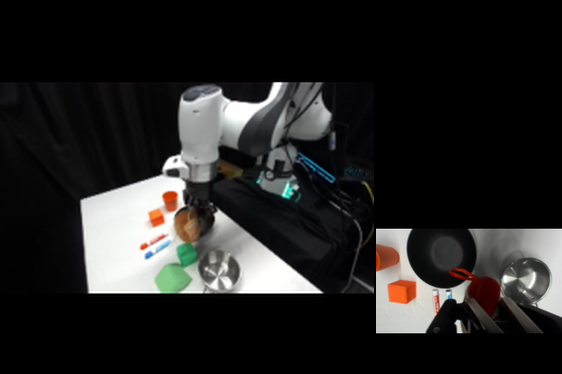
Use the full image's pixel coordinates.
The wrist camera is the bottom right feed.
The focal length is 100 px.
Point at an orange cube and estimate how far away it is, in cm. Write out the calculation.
Position in the image: (402, 291)
Edge pixels: (402, 280), (402, 303)
Apparent size = 303 - 280 = 23 px
Actual size: about 7.0 cm
Distance = focal length * actual size / apparent size = 100 * 7.0 / 23 = 30.4 cm
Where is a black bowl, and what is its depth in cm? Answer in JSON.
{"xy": [441, 254], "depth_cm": 29.9}
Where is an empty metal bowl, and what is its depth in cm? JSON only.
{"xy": [526, 279], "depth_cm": 29.6}
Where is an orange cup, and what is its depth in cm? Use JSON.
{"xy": [384, 258], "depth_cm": 25.1}
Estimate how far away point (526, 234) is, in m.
0.272
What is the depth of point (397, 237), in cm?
29.5
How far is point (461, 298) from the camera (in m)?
0.332
